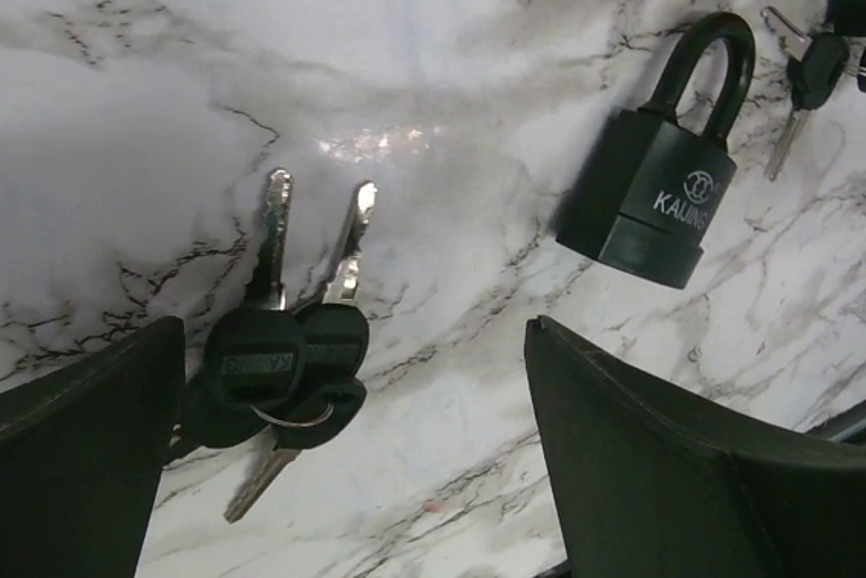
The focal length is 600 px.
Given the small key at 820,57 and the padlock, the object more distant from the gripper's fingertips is the small key.
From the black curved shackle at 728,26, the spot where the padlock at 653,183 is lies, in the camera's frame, 25 millimeters left, 50 millimeters down and 3 millimeters back.
